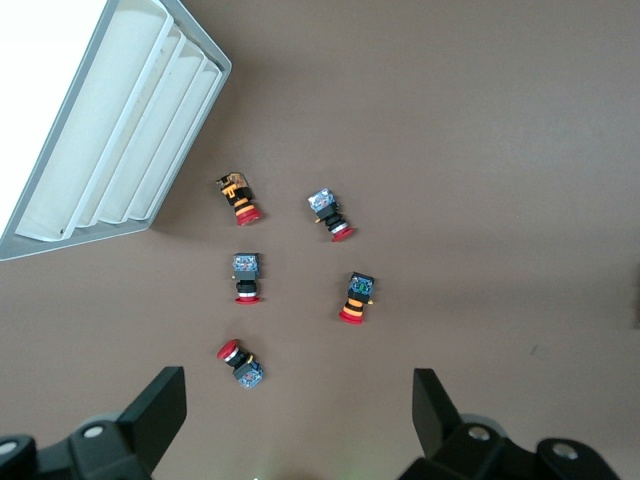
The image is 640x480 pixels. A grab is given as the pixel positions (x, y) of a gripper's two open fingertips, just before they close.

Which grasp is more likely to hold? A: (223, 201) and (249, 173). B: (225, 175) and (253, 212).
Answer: A

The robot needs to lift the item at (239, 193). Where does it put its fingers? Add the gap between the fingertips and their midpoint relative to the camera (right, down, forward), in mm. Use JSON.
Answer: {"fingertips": [[226, 206], [256, 190]], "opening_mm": 54, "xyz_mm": [-125, -71, 595]}

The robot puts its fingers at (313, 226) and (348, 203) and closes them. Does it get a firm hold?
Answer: Yes

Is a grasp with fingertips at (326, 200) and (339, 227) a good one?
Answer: No

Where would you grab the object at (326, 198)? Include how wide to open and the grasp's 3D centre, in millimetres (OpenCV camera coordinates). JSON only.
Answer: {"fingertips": [[315, 224], [345, 205]], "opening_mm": 54, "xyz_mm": [11, -45, 596]}

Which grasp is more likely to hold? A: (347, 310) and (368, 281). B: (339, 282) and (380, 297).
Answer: B

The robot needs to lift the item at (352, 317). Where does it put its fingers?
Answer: [[340, 291], [375, 301]]

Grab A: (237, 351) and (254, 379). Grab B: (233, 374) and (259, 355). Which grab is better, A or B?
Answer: B

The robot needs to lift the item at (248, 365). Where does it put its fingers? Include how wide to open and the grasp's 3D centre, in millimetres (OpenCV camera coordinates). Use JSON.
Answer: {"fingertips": [[230, 370], [257, 352]], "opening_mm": 56, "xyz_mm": [-131, 193, 636]}

